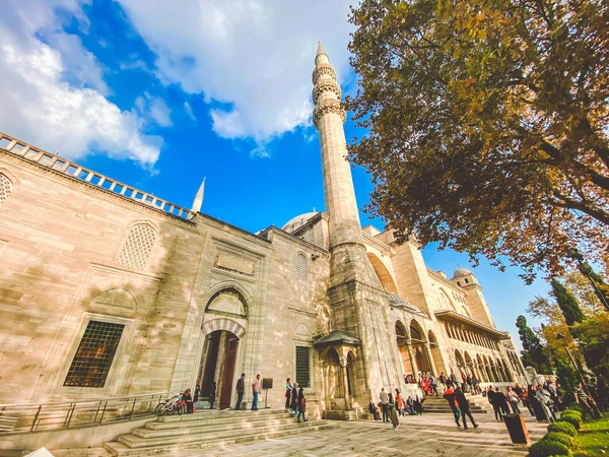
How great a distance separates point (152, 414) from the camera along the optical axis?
809cm

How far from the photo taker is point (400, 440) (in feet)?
22.9

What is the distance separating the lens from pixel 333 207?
18.3 m

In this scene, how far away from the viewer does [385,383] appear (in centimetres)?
1302

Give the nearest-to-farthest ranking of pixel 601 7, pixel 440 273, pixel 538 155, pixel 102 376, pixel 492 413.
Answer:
pixel 601 7 → pixel 538 155 → pixel 102 376 → pixel 492 413 → pixel 440 273

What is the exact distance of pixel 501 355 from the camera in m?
31.6

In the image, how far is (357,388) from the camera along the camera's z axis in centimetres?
1274

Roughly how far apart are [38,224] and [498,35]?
12589 millimetres

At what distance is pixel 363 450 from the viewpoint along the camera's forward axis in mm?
5918

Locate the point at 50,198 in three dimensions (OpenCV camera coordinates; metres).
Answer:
(-8.34, -0.98, 8.55)

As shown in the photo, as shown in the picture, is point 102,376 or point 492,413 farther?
point 492,413

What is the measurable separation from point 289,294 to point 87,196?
380 inches

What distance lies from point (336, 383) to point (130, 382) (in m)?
9.26

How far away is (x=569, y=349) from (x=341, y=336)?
72.9 feet

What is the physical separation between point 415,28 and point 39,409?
13560 mm

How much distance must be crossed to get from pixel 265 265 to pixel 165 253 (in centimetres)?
481

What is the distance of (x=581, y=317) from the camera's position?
20469 millimetres

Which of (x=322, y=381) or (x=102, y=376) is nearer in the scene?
(x=102, y=376)

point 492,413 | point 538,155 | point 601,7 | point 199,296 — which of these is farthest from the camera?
point 492,413

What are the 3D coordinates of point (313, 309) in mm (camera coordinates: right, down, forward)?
(489, 4571, 14781)

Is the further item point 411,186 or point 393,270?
point 393,270

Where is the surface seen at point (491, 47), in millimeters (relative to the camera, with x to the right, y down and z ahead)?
(3280, -3173, 4570)

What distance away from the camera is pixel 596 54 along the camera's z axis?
4.14 m
